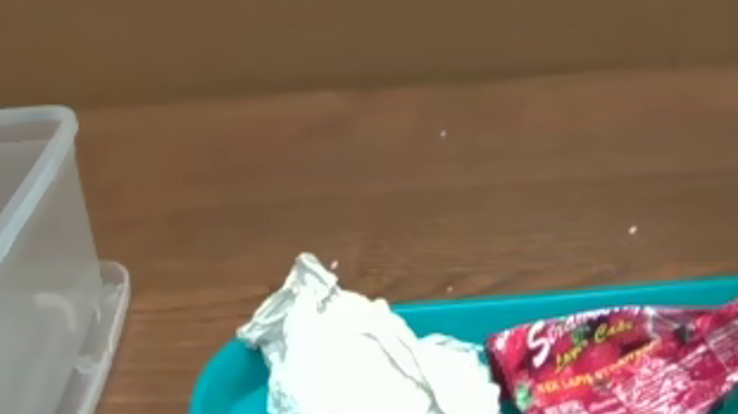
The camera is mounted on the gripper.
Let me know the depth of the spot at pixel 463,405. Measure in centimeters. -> roughly 29 centimeters
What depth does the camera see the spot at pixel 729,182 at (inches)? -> roughly 18 inches
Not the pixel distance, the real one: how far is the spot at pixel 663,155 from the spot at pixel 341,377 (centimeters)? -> roughly 29 centimeters
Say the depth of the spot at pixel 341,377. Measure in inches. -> roughly 11 inches
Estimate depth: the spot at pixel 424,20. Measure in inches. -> roughly 23 inches
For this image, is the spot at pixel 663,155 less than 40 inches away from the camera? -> yes
